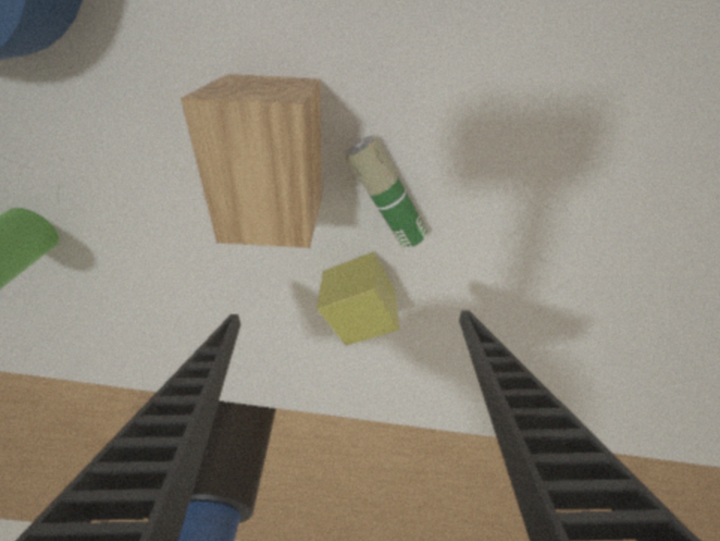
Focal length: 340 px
Distance of the block located at column 359, row 299 from the lens? I need it in centimetres. Roughly is fine. Answer in JSON. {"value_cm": 15}
Give an estimate of the distance between the block located at column 359, row 299 and the battery located at column 386, row 192. I need it in centimetres. Roughly is fine. Answer in JSON. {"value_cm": 5}
Please report the distance between the lens and the cylinder located at column 8, row 248. I need it in centimetres. Roughly is fine. Answer in JSON. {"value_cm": 14}
Compute the depth of the spot at column 719, row 248 in camera coordinates. I need it in centimetres. Roughly is fine. Answer in JSON. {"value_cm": 17}
Along the viewing direction, how far away is the battery located at column 386, row 192? I need it in centimetres. Roughly is fine. Answer in JSON. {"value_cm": 14}
